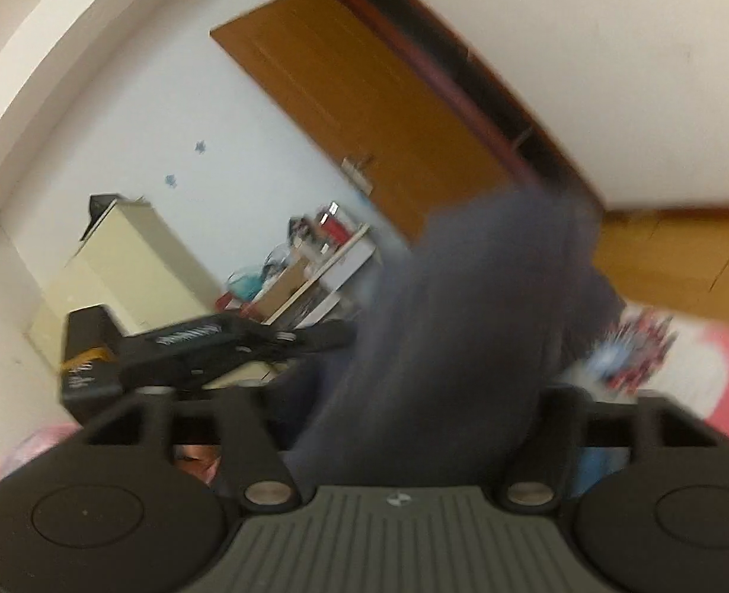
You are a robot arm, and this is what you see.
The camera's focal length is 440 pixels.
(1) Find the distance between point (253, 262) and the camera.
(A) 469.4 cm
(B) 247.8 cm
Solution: B
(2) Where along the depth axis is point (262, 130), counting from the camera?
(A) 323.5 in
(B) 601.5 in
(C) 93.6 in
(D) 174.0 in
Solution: C
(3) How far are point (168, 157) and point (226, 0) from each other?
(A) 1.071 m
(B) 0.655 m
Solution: A
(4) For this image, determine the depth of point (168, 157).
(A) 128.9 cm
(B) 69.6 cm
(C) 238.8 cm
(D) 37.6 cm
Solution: C
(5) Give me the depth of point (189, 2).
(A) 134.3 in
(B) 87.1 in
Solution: B
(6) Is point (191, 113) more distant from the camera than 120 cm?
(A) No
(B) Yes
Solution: B
